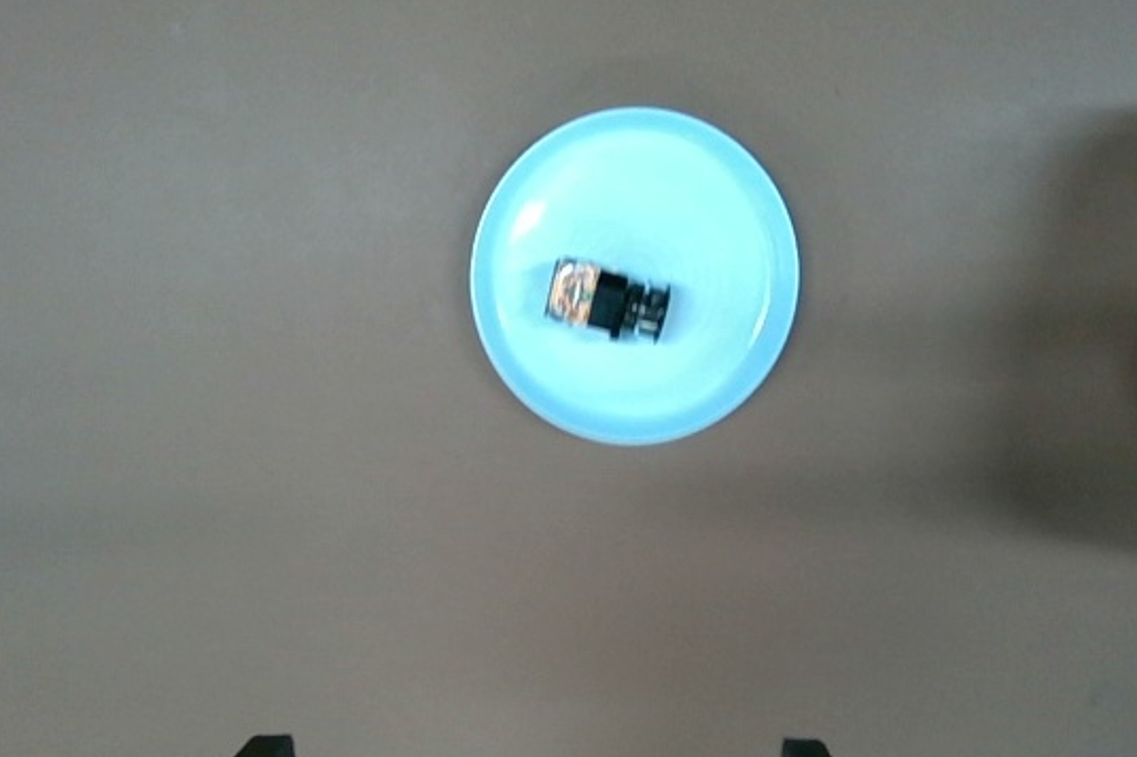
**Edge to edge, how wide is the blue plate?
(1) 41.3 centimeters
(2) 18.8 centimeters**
(2)

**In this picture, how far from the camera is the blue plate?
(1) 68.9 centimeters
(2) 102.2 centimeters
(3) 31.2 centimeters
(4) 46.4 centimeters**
(4)

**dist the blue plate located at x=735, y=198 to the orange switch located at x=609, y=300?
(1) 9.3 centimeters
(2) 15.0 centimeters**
(1)

